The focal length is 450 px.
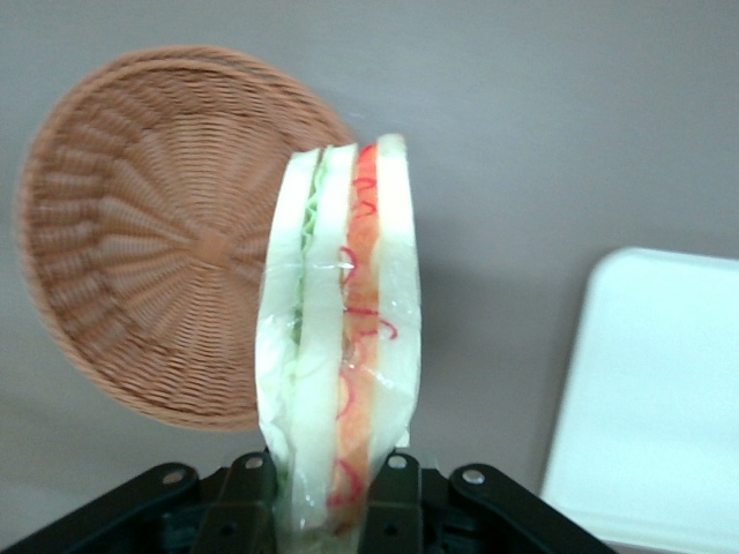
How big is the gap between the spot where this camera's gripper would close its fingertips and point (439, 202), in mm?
246

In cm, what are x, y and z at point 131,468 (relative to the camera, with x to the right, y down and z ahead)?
(-24.2, 18.5, 44.5)

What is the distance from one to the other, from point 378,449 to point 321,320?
0.039 m

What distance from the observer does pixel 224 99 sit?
340mm

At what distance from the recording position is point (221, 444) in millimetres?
431

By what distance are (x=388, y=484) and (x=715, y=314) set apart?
14.88 inches

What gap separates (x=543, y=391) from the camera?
15.43 inches

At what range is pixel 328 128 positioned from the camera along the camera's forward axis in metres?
0.308

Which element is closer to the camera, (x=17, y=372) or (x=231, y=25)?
(x=231, y=25)

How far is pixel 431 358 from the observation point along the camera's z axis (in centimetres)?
39.5

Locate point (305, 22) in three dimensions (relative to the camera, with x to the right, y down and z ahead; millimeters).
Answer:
(-53, -205, 349)

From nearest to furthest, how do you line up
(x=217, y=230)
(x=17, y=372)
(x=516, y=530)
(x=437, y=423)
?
(x=516, y=530) → (x=217, y=230) → (x=437, y=423) → (x=17, y=372)

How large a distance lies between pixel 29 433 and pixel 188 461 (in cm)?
16.6

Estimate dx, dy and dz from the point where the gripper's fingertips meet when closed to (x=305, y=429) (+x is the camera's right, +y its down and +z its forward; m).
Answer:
(-0.006, -0.013, -0.045)

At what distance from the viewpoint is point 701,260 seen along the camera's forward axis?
1.170 ft

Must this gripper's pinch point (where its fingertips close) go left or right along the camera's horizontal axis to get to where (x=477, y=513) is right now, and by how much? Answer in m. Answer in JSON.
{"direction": "right", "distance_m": 0.036}

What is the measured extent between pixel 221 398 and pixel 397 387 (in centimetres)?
29.9

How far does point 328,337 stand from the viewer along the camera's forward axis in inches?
4.99

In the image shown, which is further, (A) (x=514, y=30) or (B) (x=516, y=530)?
(A) (x=514, y=30)

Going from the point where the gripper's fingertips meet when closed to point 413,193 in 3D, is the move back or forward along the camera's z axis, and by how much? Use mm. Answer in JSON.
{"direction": "forward", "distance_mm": 205}

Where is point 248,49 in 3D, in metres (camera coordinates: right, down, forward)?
(-0.099, -0.188, 0.357)

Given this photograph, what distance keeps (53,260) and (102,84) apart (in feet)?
0.486

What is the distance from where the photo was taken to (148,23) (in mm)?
360

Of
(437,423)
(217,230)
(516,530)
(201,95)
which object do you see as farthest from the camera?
(437,423)

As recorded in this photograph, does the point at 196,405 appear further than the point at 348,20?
Yes

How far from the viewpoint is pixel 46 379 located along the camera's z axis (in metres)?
0.433
